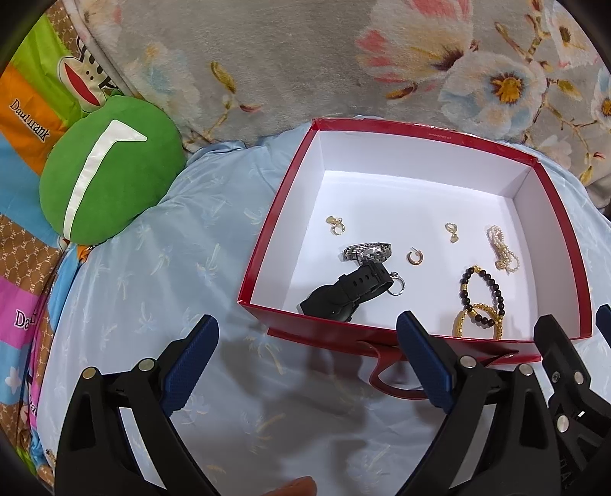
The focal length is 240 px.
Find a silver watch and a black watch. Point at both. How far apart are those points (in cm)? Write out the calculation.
Silver watch: at (366, 251), depth ~ 24.5 cm
Black watch: at (343, 292), depth ~ 20.5 cm
Offset in the image plane ~ 4.7 cm
Depth offset = 24.5 - 20.5 = 4.0 cm
Total distance = sqrt(offset in the image plane**2 + depth offset**2) = sqrt(4.7**2 + 4.0**2) = 6.2 cm
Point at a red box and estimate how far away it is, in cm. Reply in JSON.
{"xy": [264, 237], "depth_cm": 18.4}
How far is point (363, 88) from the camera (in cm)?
30.4
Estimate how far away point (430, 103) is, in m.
0.299
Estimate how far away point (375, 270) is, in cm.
20.7
